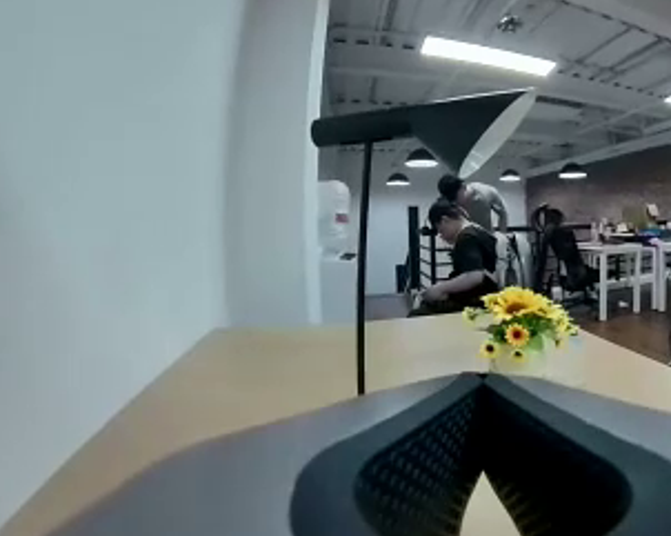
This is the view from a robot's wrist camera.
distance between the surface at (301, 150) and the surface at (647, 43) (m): 3.52
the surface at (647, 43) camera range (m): 1.78
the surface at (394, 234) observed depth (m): 5.05
